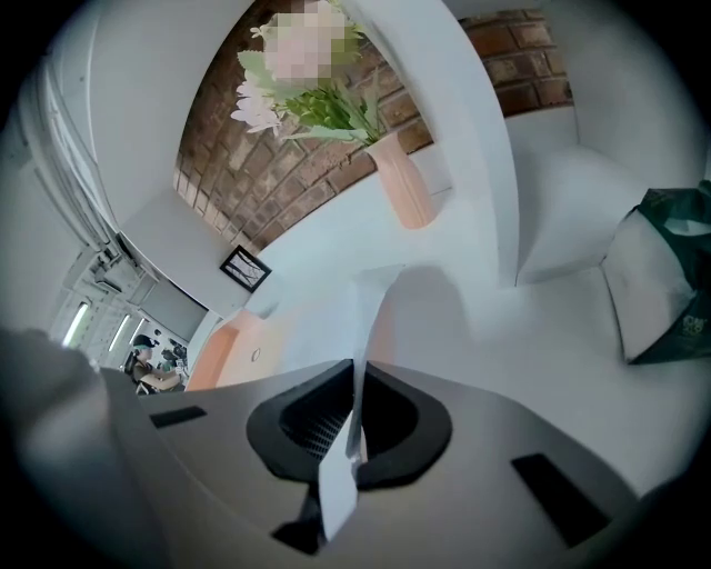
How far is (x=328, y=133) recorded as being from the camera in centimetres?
13.4

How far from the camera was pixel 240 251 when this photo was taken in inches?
20.32

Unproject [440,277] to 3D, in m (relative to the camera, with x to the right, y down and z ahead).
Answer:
(0.087, -0.004, 0.161)

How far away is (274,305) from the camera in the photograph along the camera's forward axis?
1.212 feet

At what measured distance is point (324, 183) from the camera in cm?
38.1

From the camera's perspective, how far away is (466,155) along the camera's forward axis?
7.99 inches

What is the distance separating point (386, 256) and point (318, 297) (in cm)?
12.8

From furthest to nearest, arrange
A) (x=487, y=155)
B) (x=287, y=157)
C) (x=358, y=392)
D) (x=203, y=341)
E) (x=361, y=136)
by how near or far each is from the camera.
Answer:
(x=203, y=341), (x=287, y=157), (x=487, y=155), (x=361, y=136), (x=358, y=392)

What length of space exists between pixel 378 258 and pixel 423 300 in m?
0.11

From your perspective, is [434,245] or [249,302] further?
[249,302]

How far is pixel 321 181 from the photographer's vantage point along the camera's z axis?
37.9 centimetres

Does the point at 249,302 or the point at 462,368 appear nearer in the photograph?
the point at 462,368

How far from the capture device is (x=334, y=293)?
250 mm

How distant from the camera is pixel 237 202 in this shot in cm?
47.6

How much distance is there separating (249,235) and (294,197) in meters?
0.31

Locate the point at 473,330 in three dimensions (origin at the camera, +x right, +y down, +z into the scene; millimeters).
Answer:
(92, 39, 112)

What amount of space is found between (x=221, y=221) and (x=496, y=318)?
2.791ft

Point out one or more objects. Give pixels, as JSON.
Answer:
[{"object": "paper", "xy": [372, 312]}]
